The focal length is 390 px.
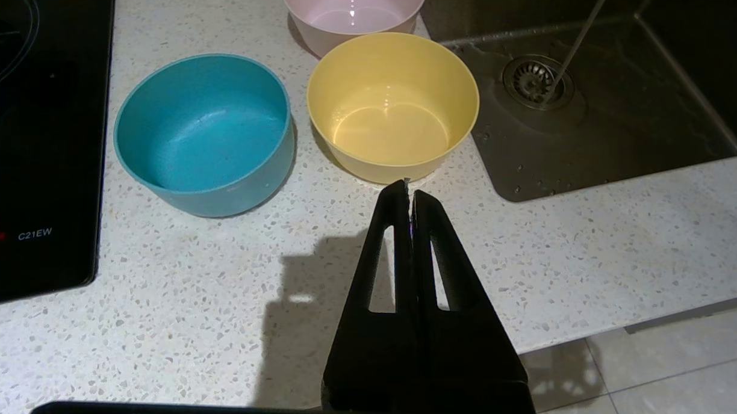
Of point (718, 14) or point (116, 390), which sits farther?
point (718, 14)

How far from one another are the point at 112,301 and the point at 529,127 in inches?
13.50

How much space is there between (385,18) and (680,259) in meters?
0.32

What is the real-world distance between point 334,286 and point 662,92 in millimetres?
341

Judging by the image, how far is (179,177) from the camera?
29.7 centimetres

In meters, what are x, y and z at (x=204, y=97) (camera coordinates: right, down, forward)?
(-0.130, -0.086, 0.310)

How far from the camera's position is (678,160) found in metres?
0.32

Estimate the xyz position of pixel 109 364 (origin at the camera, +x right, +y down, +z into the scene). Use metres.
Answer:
(-0.164, 0.100, 0.244)

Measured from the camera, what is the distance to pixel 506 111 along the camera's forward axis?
0.34 metres

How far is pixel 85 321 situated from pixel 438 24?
1.237 feet

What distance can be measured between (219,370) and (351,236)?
4.84 inches

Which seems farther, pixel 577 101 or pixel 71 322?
pixel 577 101

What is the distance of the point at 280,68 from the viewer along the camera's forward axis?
0.35m

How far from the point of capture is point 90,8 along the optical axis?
376mm

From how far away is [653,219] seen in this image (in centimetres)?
29.6

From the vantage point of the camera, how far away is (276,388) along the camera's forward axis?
0.24 metres

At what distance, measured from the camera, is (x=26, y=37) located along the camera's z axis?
1.171 feet

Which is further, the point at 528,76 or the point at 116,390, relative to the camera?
the point at 528,76

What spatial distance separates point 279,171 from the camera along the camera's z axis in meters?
0.27

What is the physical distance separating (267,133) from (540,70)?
252 mm

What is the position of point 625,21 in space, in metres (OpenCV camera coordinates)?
(0.258, -0.186, 0.395)
